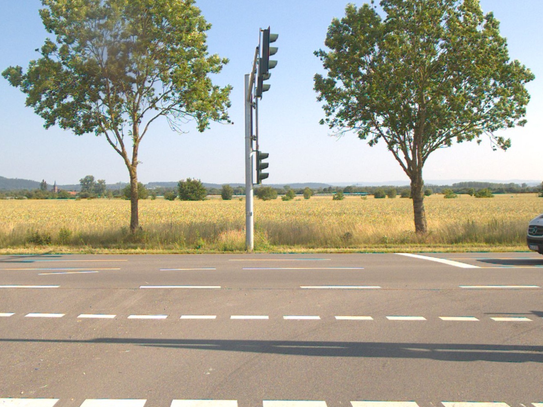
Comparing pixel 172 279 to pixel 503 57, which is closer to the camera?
pixel 172 279

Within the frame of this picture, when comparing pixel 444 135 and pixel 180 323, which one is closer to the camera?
pixel 180 323

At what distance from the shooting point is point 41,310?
959cm

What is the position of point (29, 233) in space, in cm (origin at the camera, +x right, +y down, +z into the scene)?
(-1162, 138, 3257)

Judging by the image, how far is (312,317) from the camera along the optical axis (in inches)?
361

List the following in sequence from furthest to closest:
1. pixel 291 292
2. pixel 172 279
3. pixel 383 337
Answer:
pixel 172 279 → pixel 291 292 → pixel 383 337

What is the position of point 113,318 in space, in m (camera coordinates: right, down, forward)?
(-2.08, 1.45, 8.96)

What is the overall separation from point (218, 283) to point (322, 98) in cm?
2348

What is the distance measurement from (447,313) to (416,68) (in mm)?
22981

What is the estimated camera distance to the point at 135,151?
32.9m

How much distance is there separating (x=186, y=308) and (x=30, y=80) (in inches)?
927

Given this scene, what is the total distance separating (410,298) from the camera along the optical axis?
1122cm

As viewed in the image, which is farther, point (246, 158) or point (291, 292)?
point (246, 158)

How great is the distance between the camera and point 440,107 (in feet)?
111

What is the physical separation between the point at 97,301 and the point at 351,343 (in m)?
4.71

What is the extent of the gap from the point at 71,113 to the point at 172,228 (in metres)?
7.60

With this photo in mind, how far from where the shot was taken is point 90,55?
3124 centimetres

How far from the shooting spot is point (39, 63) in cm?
3309

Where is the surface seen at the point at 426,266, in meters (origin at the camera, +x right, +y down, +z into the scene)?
(3.85, 1.50, 17.32)

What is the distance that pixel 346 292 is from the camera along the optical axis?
12.0m

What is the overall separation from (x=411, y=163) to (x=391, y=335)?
2697 cm

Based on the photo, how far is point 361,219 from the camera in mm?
38932

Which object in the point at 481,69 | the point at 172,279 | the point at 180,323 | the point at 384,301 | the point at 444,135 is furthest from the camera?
the point at 444,135
